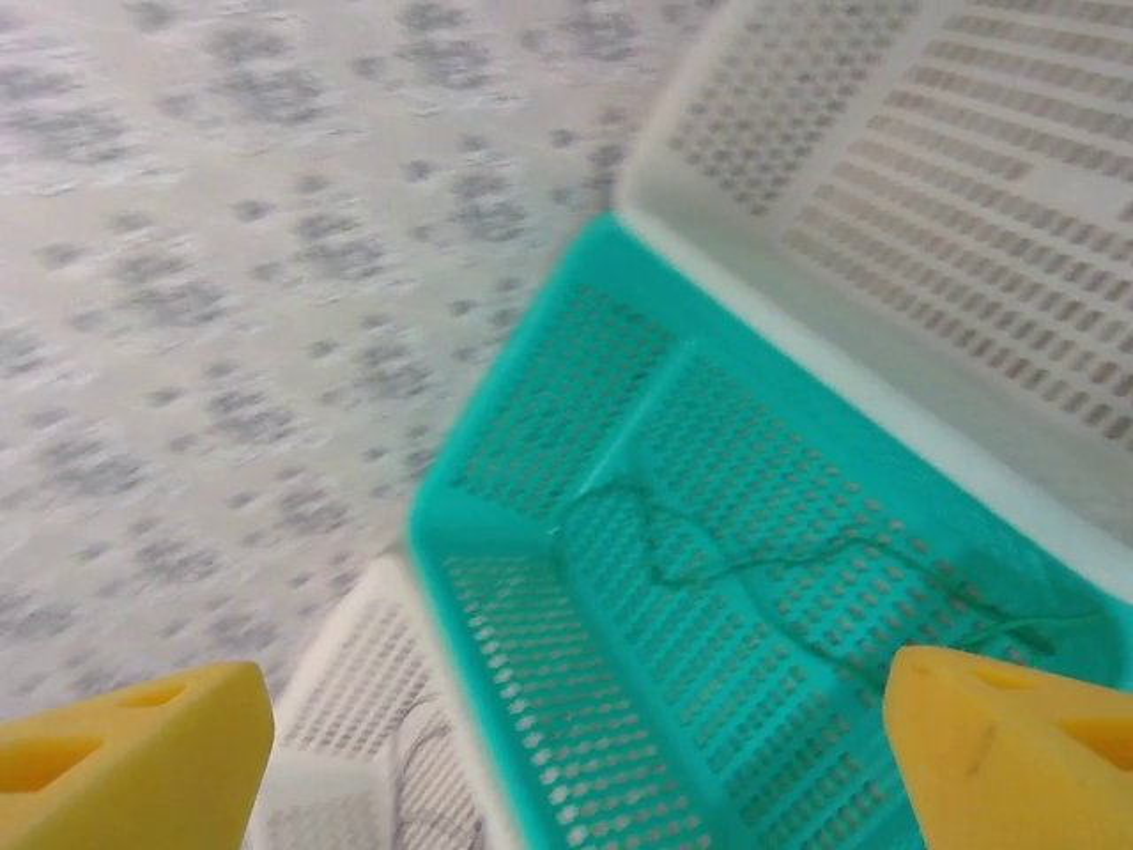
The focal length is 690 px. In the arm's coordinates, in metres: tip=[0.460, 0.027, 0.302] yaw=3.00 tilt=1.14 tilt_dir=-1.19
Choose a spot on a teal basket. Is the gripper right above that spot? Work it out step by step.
Teal basket: pixel (533, 673)
Going straight down, the gripper lands at: (1113, 728)
Error right in the image ≈ -0.256 m
Error up in the image ≈ 0.041 m
Image right, in the arm's axes = (cos(yaw), sin(yaw)) = (cos(3.00), sin(3.00)) = (-0.990, 0.141)
Image up, in the arm's axes = (-sin(yaw), cos(yaw)) = (-0.141, -0.990)
Move = error right · image right + error up · image up = -0.256 · (-0.990, 0.141) + 0.041 · (-0.141, -0.990) = (0.248, -0.077) m
New position = tip + move = (0.460, 0.027) + (0.248, -0.077) = (0.708, -0.050) m
Length of the move = √(0.248² + (-0.077)²) = 0.260 m
Lined up (within 0.02 m)? 0.260 ≥ 0.02, so no
